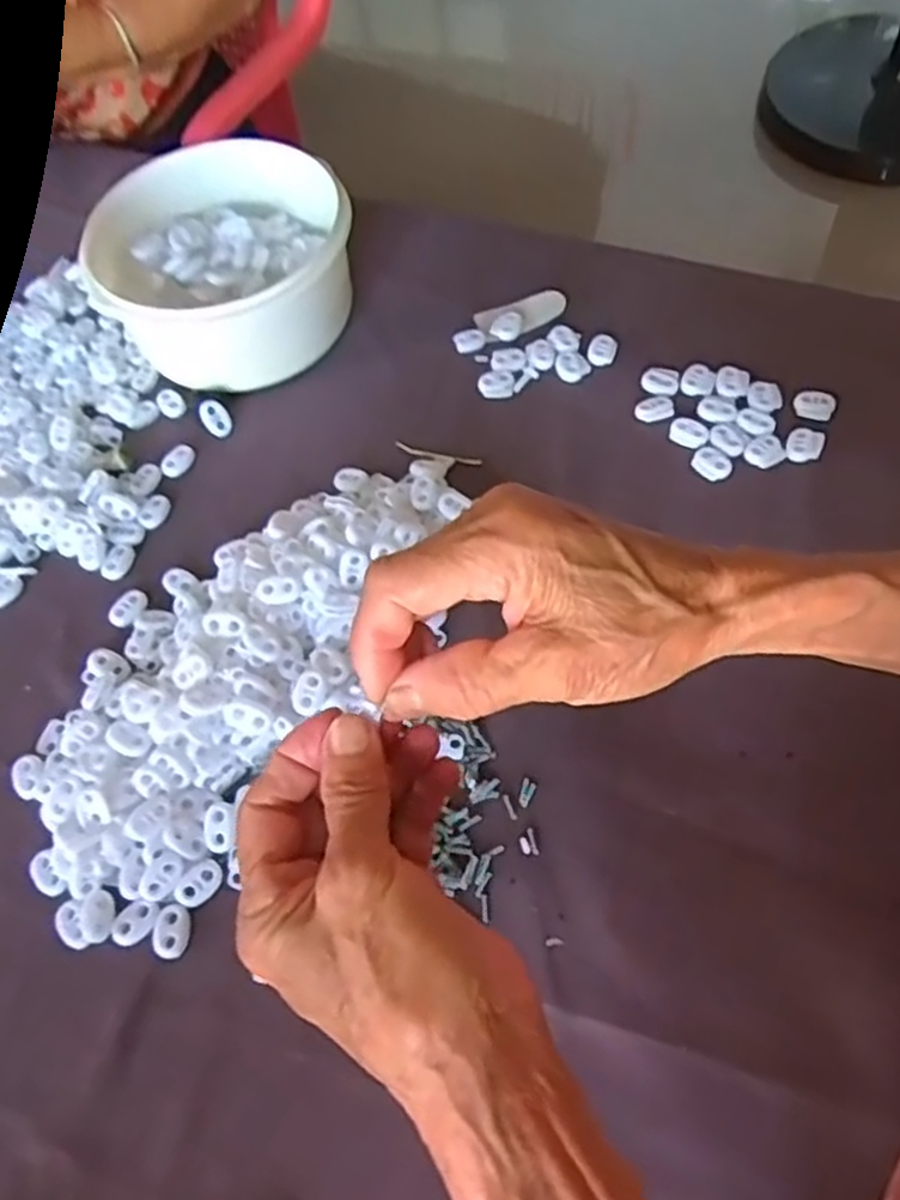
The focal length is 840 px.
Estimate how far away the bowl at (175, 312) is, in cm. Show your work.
Endpoints: (78, 261), (349, 261)
Actual span ≈ 17.2 cm
Span in the image = 349 − 78 = 271 px
Distance = focal length × actual span ÷ span in the image = 840 × 17.2 ÷ 271 = 53.3 cm
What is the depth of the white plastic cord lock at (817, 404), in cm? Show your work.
Endpoints: (791, 405), (836, 405)
Actual span ≈ 2.7 cm
Span in the image = 836 − 791 = 45 px
Distance = focal length × actual span ÷ span in the image = 840 × 2.7 ÷ 45 = 50.4 cm
